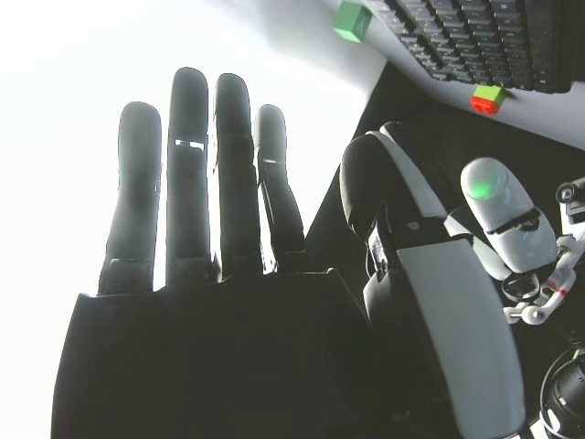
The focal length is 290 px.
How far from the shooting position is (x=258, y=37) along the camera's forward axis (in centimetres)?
37.1

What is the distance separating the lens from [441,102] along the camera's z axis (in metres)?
0.596

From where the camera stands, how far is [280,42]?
0.390 m

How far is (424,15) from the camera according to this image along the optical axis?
21.3cm

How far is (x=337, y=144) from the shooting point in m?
0.539

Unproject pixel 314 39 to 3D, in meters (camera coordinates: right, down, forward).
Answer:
(0.030, -0.284, 0.413)

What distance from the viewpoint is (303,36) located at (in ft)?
1.318

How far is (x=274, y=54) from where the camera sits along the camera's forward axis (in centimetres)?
39.4

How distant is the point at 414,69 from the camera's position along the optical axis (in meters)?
0.484

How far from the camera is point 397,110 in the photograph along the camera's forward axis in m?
0.572

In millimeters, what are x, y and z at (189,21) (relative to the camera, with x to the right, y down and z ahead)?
(-120, -246, 323)
